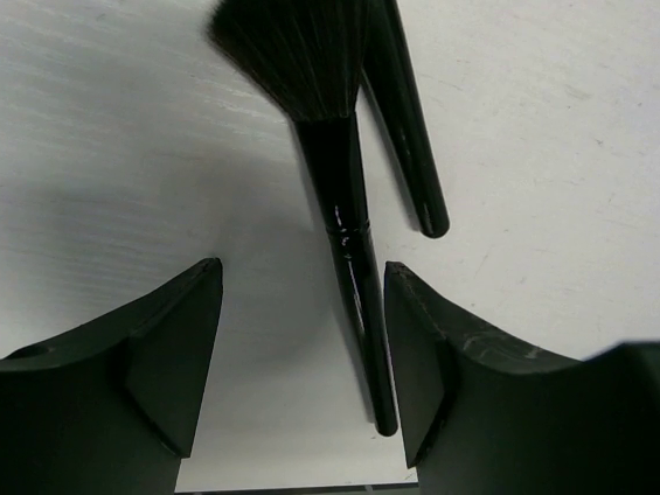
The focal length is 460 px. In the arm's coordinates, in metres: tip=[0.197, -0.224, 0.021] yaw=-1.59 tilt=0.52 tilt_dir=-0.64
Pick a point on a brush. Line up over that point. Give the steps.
Brush: pixel (389, 74)
Going straight down, the gripper lands at: (293, 257)
Gap right in the image ≈ 0.026 m
Gap up in the image ≈ 0.062 m
Image right, in the arm's axes = (cos(yaw), sin(yaw)) = (cos(-1.59), sin(-1.59)) = (-0.019, -1.000)
Image up, in the arm's axes = (-sin(yaw), cos(yaw)) = (1.000, -0.019)
Move = gap right × image right + gap up × image up = 0.026 × (-0.019, -1.000) + 0.062 × (1.000, -0.019) = (0.062, -0.027) m
New position = tip + move = (0.197, -0.224) + (0.062, -0.027) = (0.259, -0.251) m
Distance to move = √(0.062² + (-0.027)²) = 0.068 m
Lined up before moving (within 0.02 m)? 0.068 ≥ 0.02, so no
